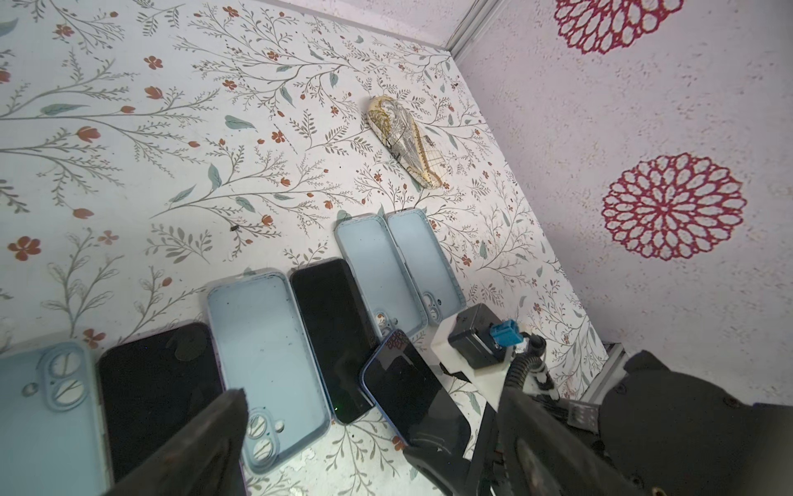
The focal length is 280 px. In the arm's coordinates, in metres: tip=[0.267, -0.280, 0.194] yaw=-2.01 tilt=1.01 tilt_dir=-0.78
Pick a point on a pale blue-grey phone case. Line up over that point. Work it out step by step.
Pale blue-grey phone case: pixel (265, 355)
Going straight down, the gripper lands at: (277, 396)
Gap right in the picture: about -0.014 m
Gap up in the picture: about 0.031 m
Picture right, in the arm's axes = (cos(yaw), sin(yaw)) = (cos(-2.01), sin(-2.01)) = (-0.425, -0.905)
Picture up, in the arm's axes = (-sin(yaw), cos(yaw)) = (0.905, -0.425)
Move = gap right * picture right + gap up * picture up = -0.014 * (-0.425, -0.905) + 0.031 * (0.905, -0.425) = (0.034, -0.001) m
Target = tip + move = (0.267, -0.280) + (0.034, -0.001) = (0.301, -0.281) m
Length of the move = sqrt(0.034^2 + (-0.001)^2) = 0.034 m
Lined up before moving (within 0.02 m)? 0.034 >= 0.02, so no
